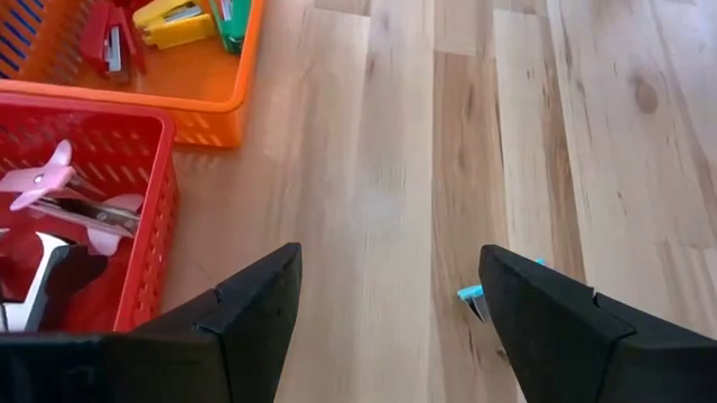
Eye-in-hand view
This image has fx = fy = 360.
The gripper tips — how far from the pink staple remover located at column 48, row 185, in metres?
0.131m
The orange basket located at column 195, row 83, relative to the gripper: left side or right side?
Left
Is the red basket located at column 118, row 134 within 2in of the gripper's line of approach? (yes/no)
No
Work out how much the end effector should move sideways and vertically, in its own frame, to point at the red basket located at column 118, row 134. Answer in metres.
0.107m left / 0.033m up
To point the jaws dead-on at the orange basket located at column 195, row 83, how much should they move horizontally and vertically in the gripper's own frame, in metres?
0.105m left / 0.050m up
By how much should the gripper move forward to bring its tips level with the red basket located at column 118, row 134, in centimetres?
4.7cm
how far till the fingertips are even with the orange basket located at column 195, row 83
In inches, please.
4.7in
